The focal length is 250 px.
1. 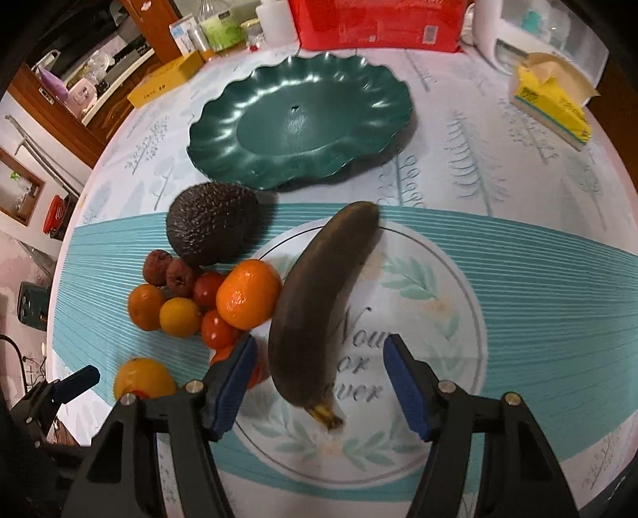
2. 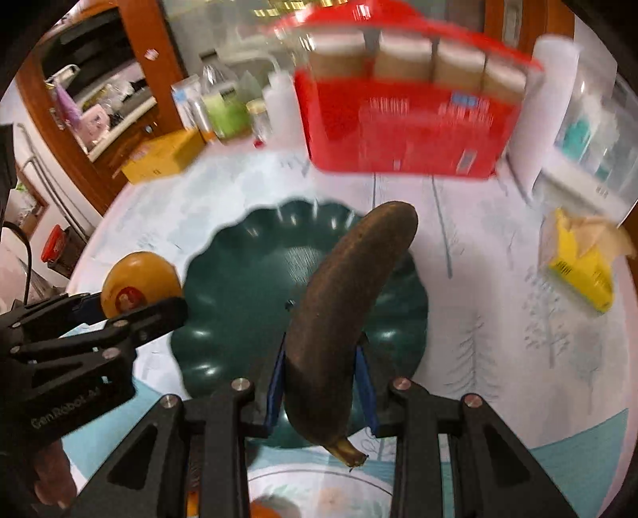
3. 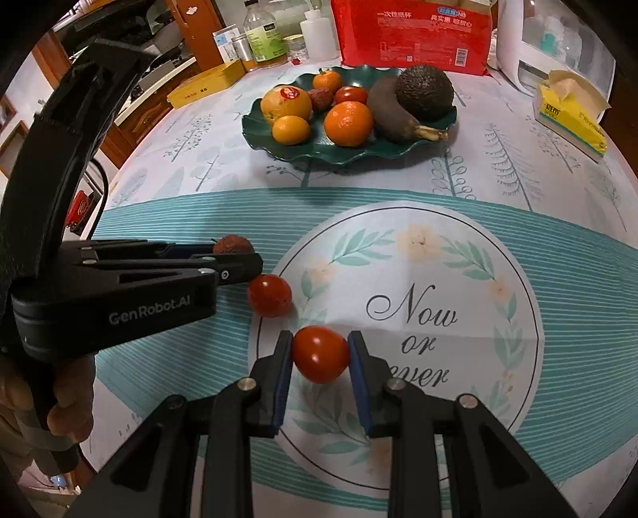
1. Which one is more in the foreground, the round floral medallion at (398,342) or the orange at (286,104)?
The round floral medallion
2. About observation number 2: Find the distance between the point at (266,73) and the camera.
Roughly 0.312 m
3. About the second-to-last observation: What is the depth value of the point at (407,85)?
Roughly 0.176 m
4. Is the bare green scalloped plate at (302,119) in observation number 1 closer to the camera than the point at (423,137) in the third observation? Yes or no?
No
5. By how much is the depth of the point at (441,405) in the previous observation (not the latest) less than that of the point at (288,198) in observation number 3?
0.128 m
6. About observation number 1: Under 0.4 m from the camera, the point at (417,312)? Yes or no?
Yes
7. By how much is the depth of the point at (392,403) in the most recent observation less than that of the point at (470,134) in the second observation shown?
0.143 m
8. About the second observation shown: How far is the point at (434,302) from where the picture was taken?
Roughly 0.216 m
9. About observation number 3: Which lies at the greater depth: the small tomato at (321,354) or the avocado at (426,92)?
The avocado
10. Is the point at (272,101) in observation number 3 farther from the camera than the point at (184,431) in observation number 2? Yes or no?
Yes
